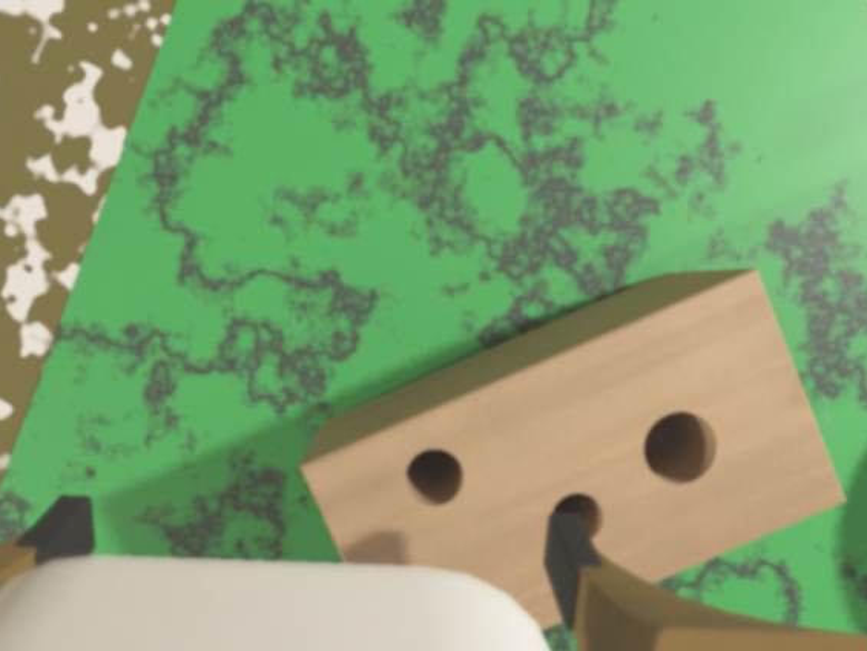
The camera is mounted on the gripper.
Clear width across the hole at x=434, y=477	1.2 centimetres
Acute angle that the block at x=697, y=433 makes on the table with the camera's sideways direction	23 deg
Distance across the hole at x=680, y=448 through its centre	1.5 centimetres
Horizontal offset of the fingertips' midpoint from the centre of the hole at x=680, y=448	6.9 centimetres
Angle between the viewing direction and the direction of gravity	4 deg
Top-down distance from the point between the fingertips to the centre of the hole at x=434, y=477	2.0 centimetres
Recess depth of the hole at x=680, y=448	2.6 centimetres
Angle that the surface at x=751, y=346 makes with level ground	0 deg
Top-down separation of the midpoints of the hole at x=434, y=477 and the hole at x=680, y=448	4.9 centimetres
